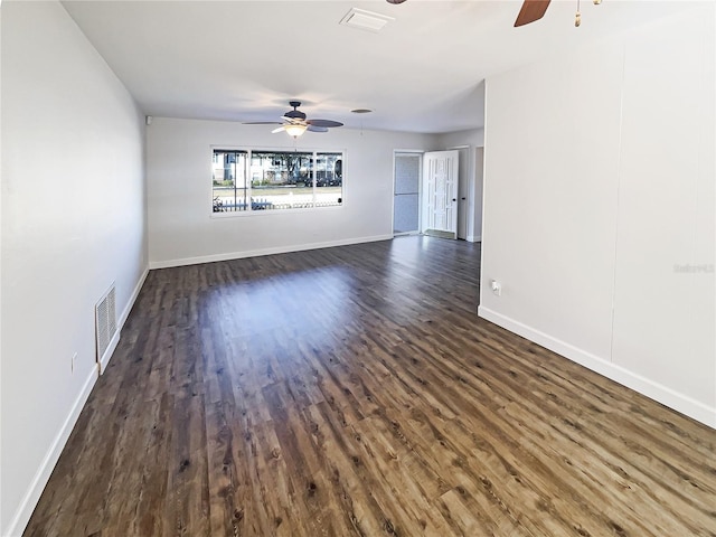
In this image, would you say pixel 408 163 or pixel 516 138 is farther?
pixel 408 163

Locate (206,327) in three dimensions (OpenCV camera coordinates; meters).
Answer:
(-1.55, 0.60, 3.96)

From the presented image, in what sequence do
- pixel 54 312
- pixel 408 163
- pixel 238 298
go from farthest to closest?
pixel 408 163 → pixel 238 298 → pixel 54 312

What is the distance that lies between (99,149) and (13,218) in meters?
1.77

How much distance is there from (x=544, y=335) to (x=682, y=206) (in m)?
1.46

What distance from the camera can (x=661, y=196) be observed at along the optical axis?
2.50 metres

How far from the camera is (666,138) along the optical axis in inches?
96.5

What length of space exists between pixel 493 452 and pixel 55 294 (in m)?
2.54

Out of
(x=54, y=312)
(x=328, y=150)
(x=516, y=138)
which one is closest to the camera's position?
(x=54, y=312)

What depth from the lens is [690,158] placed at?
2346 millimetres

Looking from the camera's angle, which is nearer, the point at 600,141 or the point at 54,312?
the point at 54,312

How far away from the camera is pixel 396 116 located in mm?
6441

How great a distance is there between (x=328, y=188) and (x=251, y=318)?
4.70 m

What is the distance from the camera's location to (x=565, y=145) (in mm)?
3074

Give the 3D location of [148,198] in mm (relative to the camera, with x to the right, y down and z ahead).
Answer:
(-3447, -1149, 6363)

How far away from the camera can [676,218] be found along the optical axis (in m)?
2.44

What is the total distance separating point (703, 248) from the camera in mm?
2332

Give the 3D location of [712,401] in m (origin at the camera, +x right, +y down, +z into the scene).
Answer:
(2.15, 0.80, 2.35)

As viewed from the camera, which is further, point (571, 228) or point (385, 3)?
point (571, 228)

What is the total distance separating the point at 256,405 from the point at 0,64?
2159mm

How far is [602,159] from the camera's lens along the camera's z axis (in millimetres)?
2822

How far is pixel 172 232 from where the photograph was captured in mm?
6684

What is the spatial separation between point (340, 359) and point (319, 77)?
9.04 ft
